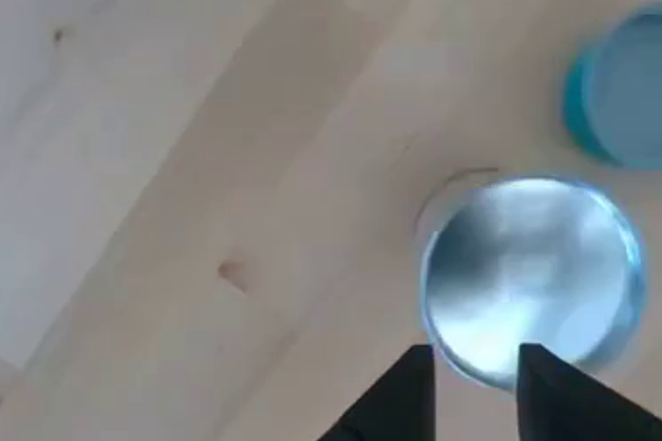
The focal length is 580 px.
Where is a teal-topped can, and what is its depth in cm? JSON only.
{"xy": [655, 82], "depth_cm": 23.1}
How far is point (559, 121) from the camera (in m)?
0.26
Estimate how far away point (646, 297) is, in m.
0.27
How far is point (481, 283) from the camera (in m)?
0.18
